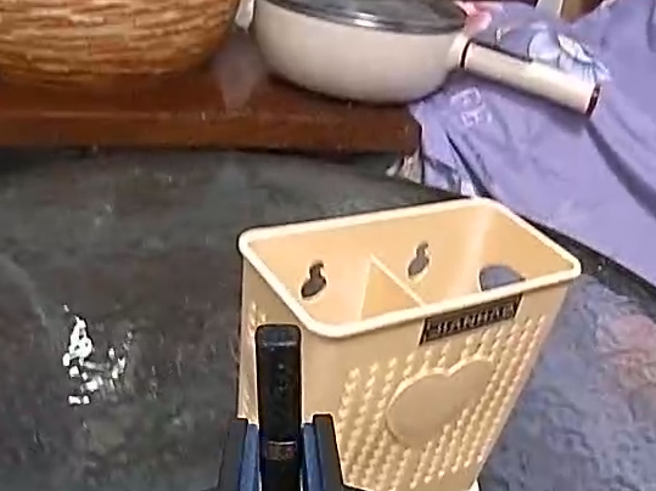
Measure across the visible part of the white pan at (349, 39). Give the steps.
Real span: about 44.5 cm
Opposite edges: (252, 16), (597, 94)
Span in pixels = sqrt((597 - 252)^2 + (94 - 16)^2) = 354 px
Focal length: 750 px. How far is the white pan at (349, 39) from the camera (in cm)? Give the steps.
Depth = focal length * real span / span in pixels = 750 * 44.5 / 354 = 94.3 cm
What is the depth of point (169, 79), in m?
0.923
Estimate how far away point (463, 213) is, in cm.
36.6
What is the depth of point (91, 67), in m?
0.836
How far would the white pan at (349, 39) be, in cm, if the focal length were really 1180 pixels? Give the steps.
Depth = focal length * real span / span in pixels = 1180 * 44.5 / 354 = 148.3 cm
